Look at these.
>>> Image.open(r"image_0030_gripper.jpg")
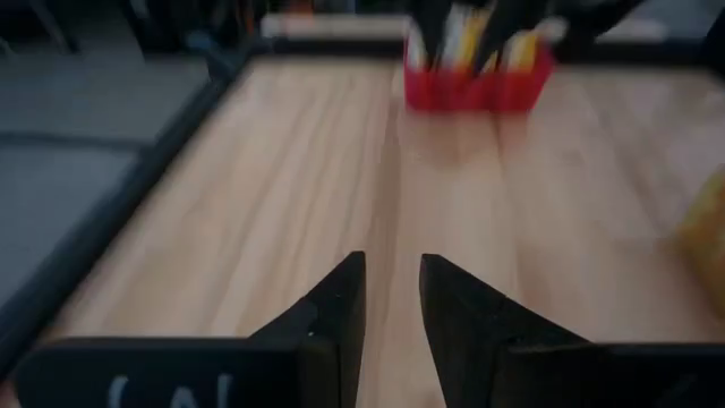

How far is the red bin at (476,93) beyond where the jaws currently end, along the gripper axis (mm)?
391 mm.

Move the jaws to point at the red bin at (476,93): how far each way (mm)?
Right by 130 mm; up by 33 mm.

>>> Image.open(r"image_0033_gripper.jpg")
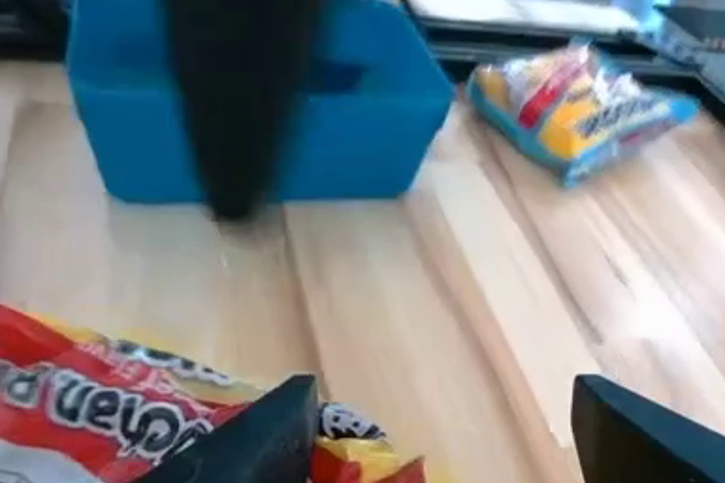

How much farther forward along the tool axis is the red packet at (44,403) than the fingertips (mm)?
6 mm.

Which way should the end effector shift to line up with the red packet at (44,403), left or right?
Left.

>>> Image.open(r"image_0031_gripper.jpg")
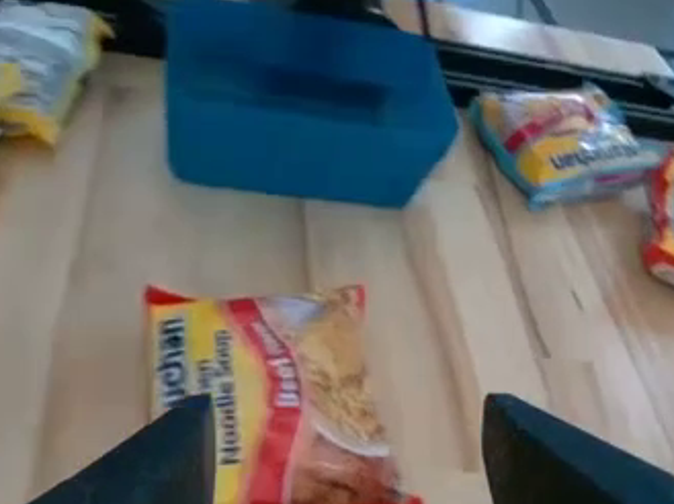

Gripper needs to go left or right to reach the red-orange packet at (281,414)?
Left.

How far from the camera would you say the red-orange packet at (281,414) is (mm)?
284 mm.

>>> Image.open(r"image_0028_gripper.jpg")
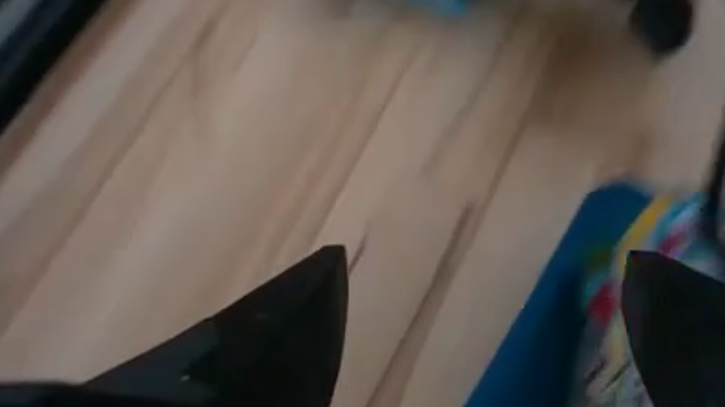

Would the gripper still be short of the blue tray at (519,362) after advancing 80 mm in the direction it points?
Yes.

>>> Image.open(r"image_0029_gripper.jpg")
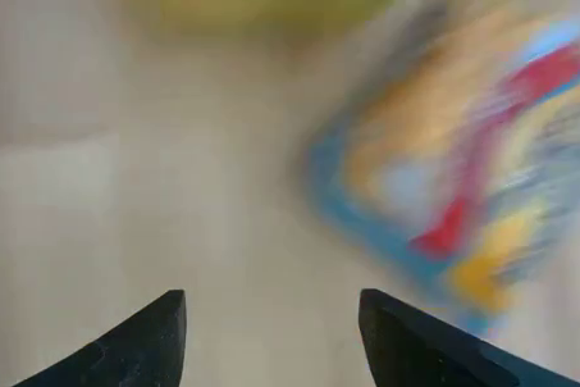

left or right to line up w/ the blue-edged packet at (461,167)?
Right.

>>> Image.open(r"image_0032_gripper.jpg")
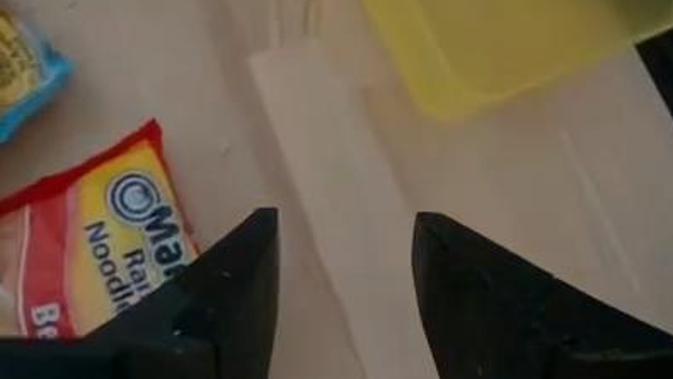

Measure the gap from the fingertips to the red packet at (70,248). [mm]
147 mm.

